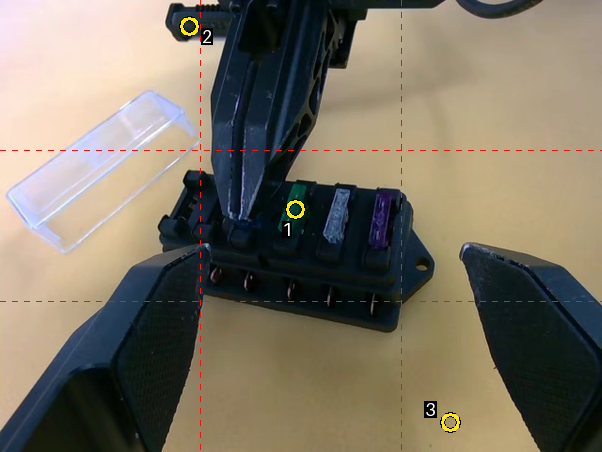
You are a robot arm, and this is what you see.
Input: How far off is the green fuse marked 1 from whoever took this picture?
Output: 135 mm.
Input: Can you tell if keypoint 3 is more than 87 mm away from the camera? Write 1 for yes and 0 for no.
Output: 1
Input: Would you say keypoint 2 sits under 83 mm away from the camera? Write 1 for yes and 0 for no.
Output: 0
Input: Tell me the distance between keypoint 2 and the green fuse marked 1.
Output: 105 mm.
